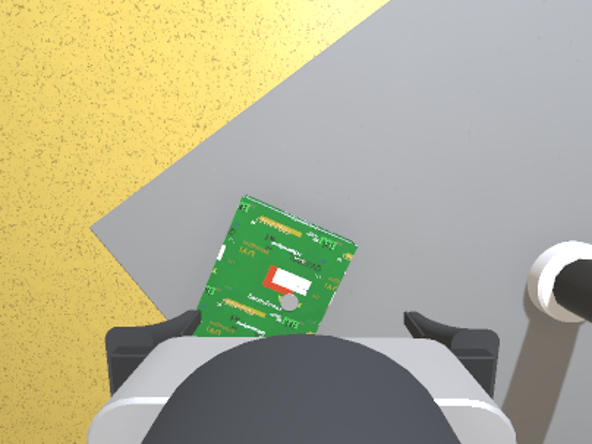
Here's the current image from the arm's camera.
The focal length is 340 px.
Straight-line distance, pixel x=337, y=63 to the coin near x=289, y=302? about 250 mm
How far apart, point to point, are pixel x=421, y=101 and the book near x=271, y=271? about 234 mm
Does the book near x=271, y=271 sit beyond the 190 mm mark from the camera? Yes or no? yes
Now find how far pixel x=507, y=358 is from pixel x=327, y=5. about 1086 mm
Depth comparison between pixel x=327, y=5 and the coin near x=289, y=302: which is farther? pixel x=327, y=5
